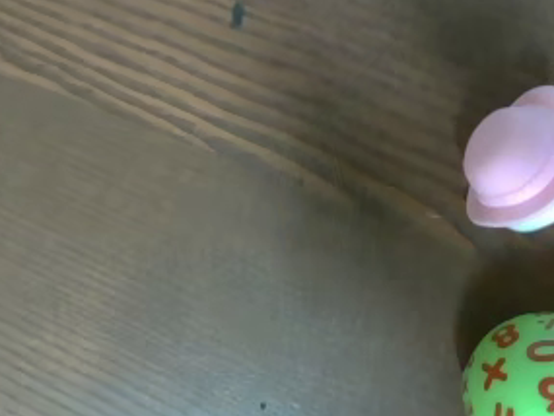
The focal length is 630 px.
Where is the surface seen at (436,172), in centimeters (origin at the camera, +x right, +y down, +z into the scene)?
(7.7, -1.7, 30.8)

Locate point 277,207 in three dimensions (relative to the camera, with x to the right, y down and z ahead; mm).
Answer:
(0, 0, 309)

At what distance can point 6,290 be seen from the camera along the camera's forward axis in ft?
1.011

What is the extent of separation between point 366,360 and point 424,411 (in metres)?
0.034

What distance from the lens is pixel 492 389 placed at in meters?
0.237

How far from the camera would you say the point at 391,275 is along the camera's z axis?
0.299 metres

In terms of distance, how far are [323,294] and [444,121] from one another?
0.104 meters

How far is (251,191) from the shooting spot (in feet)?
1.022

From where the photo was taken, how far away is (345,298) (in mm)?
297

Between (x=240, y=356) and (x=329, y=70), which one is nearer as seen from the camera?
(x=240, y=356)

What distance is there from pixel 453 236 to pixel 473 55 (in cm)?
9.3

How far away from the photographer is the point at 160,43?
33.2cm

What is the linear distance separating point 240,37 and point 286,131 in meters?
0.057

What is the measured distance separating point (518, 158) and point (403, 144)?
6.7cm

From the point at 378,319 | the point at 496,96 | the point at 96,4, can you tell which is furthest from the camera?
the point at 96,4

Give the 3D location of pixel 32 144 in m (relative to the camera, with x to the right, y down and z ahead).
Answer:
(-0.126, -0.032, 0.324)

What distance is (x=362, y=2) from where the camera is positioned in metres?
0.330

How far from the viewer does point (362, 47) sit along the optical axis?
0.325 meters

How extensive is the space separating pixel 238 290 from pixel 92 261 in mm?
74

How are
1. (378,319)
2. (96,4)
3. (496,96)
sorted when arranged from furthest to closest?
(96,4), (496,96), (378,319)

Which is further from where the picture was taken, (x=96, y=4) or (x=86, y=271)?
(x=96, y=4)

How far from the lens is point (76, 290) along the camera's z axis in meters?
0.306

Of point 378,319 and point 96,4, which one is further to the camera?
point 96,4
